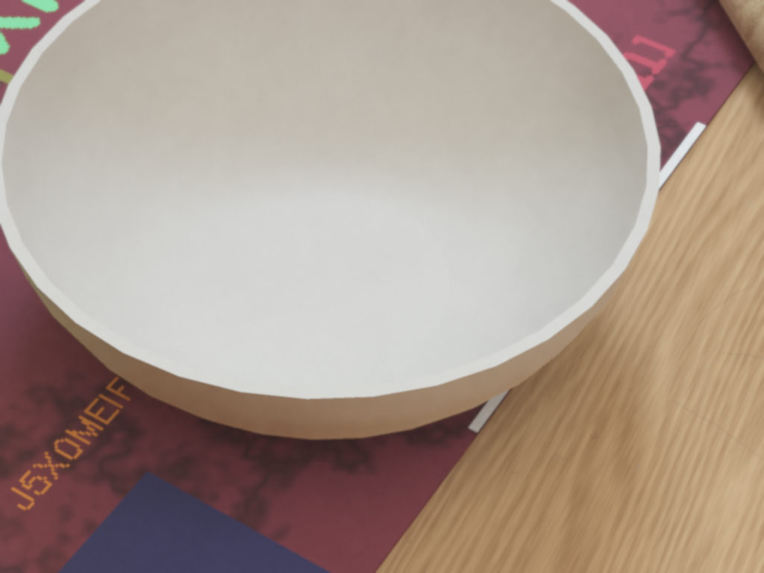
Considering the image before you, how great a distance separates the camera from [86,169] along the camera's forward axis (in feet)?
1.54

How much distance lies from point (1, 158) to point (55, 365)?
0.06 metres

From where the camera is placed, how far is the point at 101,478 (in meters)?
0.44

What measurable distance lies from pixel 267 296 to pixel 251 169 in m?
0.04

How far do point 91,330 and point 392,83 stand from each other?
0.469 ft

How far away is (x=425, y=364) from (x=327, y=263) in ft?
0.14

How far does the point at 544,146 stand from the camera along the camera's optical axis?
18.89 inches

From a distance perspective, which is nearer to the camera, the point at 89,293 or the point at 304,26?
the point at 89,293

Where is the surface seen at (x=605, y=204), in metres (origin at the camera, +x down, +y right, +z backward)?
(-0.021, 0.056, -0.454)

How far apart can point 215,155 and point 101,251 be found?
51mm

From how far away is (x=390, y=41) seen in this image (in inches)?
19.65

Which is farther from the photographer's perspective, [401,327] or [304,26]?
[304,26]

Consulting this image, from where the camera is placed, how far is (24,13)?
54.9 centimetres

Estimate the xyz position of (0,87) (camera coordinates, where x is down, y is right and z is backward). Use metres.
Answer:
(-0.058, -0.112, -0.527)

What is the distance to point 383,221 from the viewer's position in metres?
0.49

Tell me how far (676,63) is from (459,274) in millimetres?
113

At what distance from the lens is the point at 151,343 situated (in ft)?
1.47

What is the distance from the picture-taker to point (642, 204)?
0.42 meters

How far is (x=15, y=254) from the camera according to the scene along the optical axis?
40.8cm

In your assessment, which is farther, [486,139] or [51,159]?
[486,139]

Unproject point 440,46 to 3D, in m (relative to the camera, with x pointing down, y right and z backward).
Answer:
(-0.066, 0.016, -0.496)
